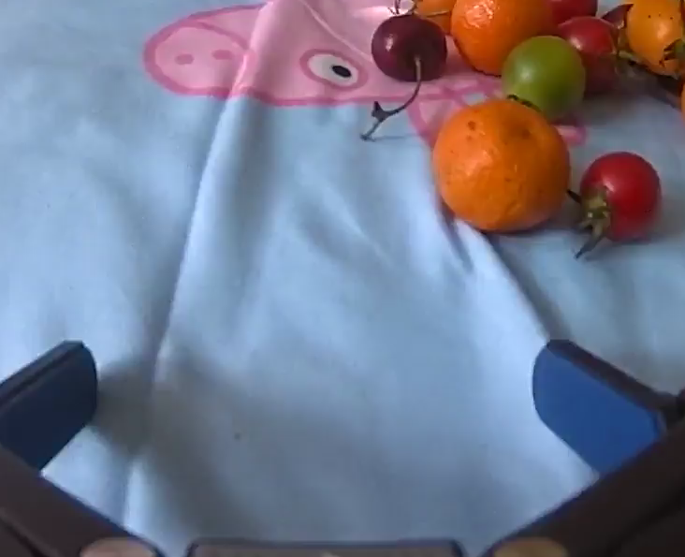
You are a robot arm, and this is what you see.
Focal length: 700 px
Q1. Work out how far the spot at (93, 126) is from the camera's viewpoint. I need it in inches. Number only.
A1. 8.2

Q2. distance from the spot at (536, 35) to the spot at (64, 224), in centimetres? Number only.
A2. 16.7

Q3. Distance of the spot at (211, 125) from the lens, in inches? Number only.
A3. 8.4

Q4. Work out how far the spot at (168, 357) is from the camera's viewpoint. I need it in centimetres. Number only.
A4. 16.2

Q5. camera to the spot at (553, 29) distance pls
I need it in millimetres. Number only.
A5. 232

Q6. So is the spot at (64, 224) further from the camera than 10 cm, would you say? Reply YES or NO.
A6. YES

